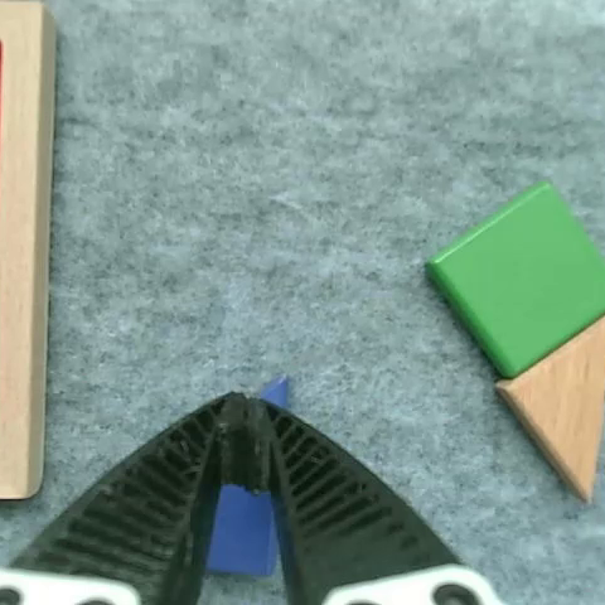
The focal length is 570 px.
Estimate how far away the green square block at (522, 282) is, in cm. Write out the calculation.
True span ≈ 3.6 cm
Edge pixels: (465, 323), (586, 237)
Apparent span = √((586 − 465)² + (323 − 237)²) = 148 px
Depth = focal length × true span ÷ apparent span = 570 × 3.6 ÷ 148 = 13.9 cm
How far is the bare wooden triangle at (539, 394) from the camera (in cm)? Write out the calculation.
True span ≈ 2.5 cm
Edge pixels: (497, 388), (603, 404)
Apparent span = √((603 − 497)² + (404 − 388)²) = 107 px
Depth = focal length × true span ÷ apparent span = 570 × 2.5 ÷ 107 = 13.3 cm
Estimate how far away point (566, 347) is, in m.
0.136
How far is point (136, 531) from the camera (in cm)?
8.6
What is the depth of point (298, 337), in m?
0.144
